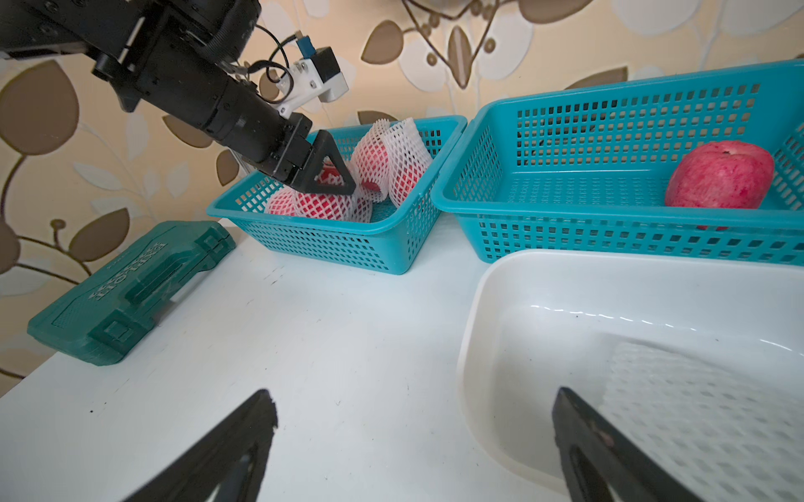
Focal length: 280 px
Operator: What's the distance from the claw tips to the white tray at (x=576, y=319)? No need to be exact.
Robot: About 23 cm from the white tray at (x=576, y=319).
Operator: Going 40 cm along the direction the fingers point: short of the bare red apple at (x=724, y=173) still? (Y/N)
Robot: N
Operator: Does the bare red apple at (x=724, y=173) appear on the right-hand side relative to the gripper? (Y/N)
Robot: Y
